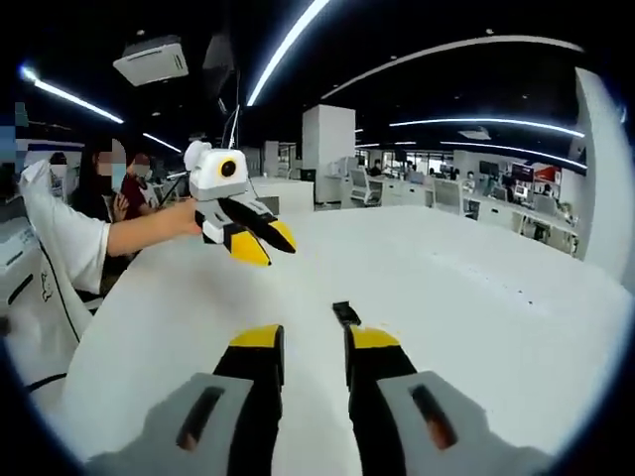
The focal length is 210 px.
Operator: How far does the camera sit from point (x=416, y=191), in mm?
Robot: Estimated at 2510 millimetres.
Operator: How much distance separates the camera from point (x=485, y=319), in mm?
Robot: Estimated at 186 millimetres.
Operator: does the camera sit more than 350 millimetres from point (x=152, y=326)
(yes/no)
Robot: no
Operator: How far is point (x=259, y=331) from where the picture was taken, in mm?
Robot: Point (x=259, y=331) sits about 100 millimetres away.
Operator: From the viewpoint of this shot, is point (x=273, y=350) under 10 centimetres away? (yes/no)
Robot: yes
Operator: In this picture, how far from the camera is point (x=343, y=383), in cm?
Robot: 14.0 centimetres or so.
